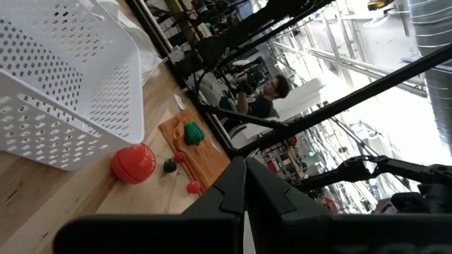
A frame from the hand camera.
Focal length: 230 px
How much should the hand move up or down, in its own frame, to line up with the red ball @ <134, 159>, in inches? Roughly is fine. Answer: Down by 3 inches.
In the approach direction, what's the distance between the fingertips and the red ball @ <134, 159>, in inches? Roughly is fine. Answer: Approximately 6 inches.
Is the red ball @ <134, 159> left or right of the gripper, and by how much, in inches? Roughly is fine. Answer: Left by 5 inches.
